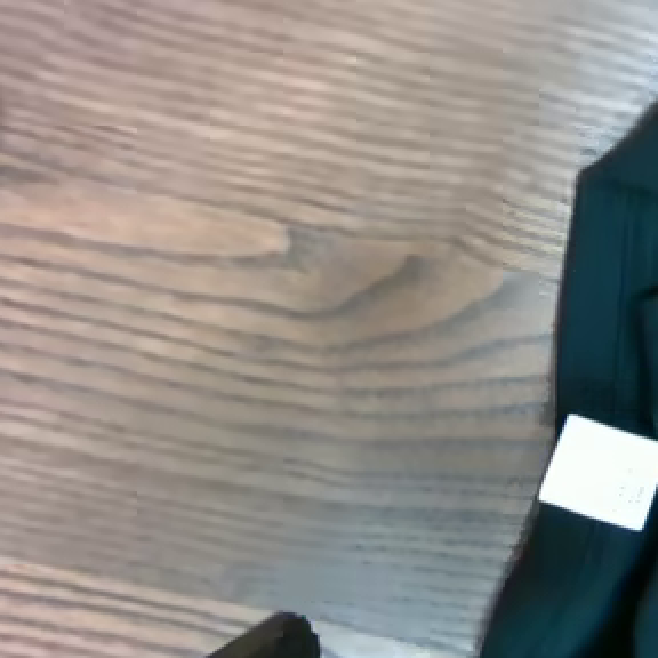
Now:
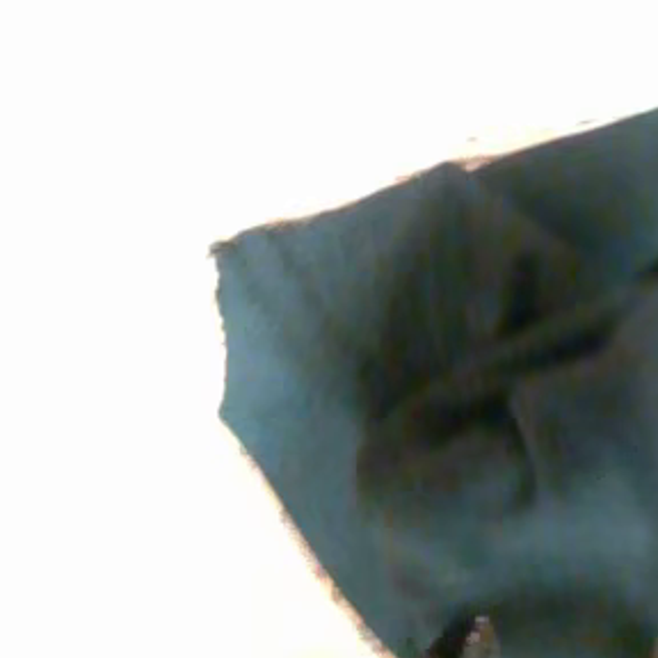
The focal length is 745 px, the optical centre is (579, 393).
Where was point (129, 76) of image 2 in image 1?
out of view
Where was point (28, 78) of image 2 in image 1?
out of view
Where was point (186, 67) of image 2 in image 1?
out of view
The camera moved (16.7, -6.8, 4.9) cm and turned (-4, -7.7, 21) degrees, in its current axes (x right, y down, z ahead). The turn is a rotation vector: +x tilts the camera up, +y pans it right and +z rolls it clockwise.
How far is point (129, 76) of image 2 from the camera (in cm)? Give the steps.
Match in image 1: out of view, so can't triangulate
Estimated depth ≈ 14.8 cm
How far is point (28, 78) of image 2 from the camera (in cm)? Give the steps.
Match in image 1: out of view, so can't triangulate
Estimated depth ≈ 14.8 cm
